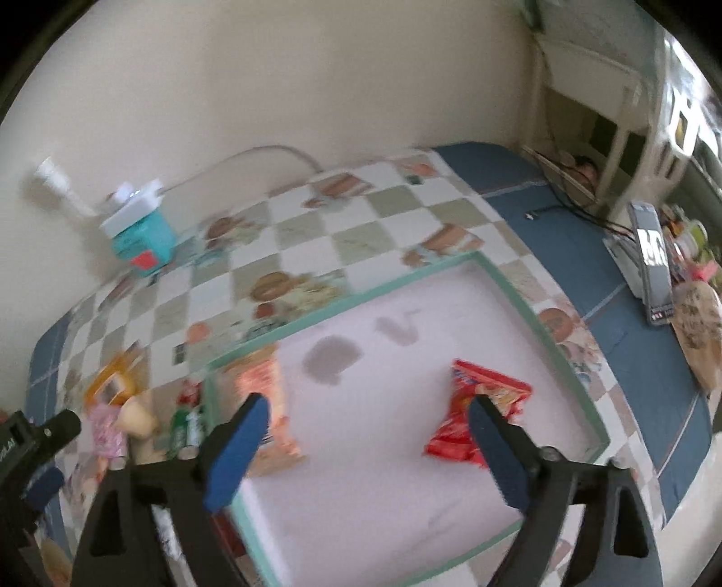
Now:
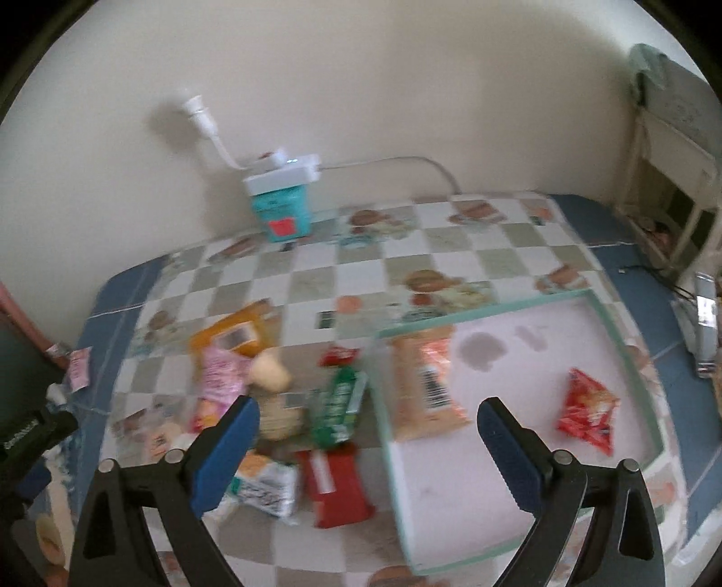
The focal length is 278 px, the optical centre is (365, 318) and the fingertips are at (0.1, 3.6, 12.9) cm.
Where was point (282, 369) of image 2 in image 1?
[145, 415]
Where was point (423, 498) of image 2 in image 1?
[290, 535]
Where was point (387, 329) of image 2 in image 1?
[220, 358]
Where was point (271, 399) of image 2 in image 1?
[144, 445]
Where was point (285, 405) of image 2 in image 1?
[153, 451]
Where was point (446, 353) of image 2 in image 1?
[268, 378]
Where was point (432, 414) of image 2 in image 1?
[262, 452]
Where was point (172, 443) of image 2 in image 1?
[87, 499]
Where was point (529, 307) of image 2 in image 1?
[392, 291]
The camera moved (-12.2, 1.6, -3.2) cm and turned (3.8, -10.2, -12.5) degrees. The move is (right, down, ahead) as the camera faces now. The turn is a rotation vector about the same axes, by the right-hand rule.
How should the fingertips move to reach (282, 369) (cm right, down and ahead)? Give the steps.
Match in image 1: (145, 415)
Lens distortion: too large to triangulate
Depth ≈ 27.2 cm
Right of the camera ≈ -8.5 cm
Down from the camera ≈ 5.2 cm
Offset = (right, down, depth) - fingertips = (-8.5, 5.2, 27.2) - (0.1, 3.6, 12.9) = (-8.6, 1.6, 14.3) cm
Between the fingers? no
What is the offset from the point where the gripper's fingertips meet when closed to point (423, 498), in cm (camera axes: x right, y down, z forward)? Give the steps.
Match in image 1: (290, 535)
Lens distortion: too large to triangulate
Depth ≈ 20.1 cm
Right of the camera ≈ 5.0 cm
Down from the camera ≈ 15.6 cm
Offset = (right, down, depth) - fingertips = (5.0, 15.6, 20.1) - (0.1, 3.6, 12.9) = (4.9, 12.0, 7.2) cm
Between the fingers? no
